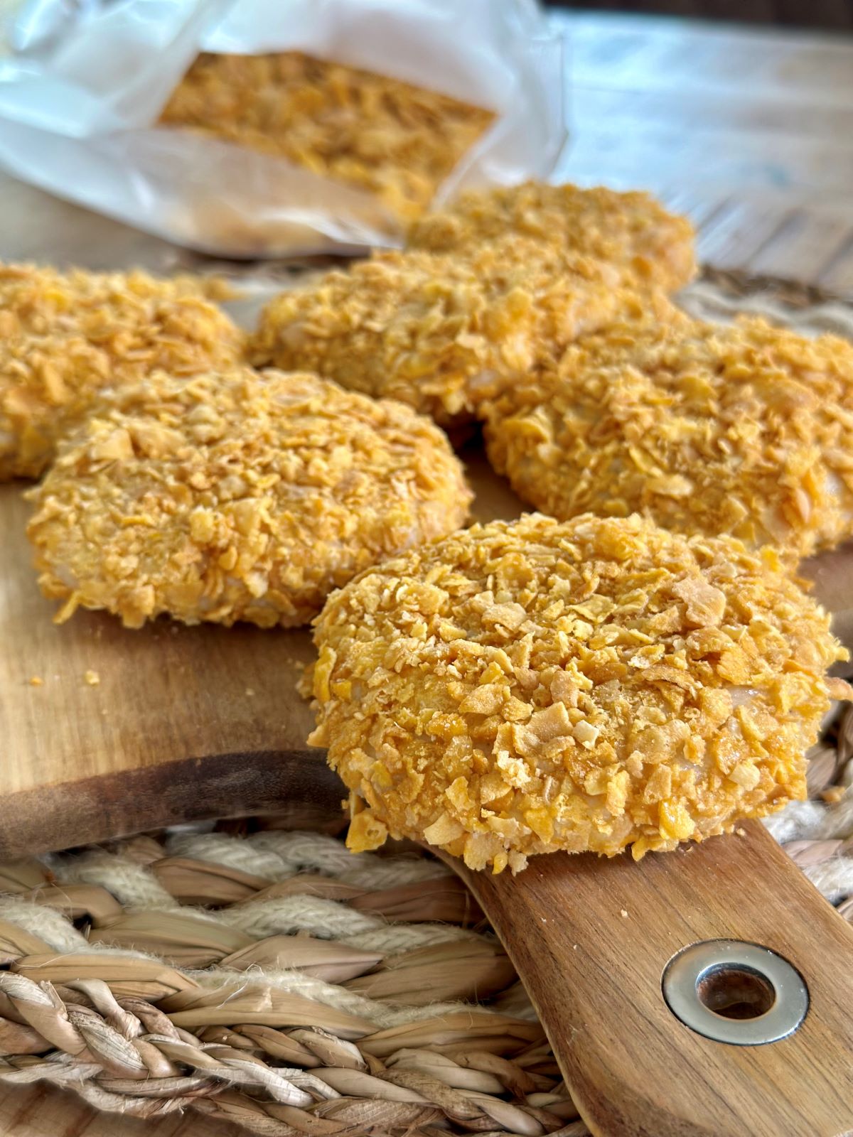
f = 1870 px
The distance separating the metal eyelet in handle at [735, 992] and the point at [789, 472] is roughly 0.113 m.
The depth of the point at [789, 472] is 0.373 m.
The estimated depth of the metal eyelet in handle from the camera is 0.306 m.
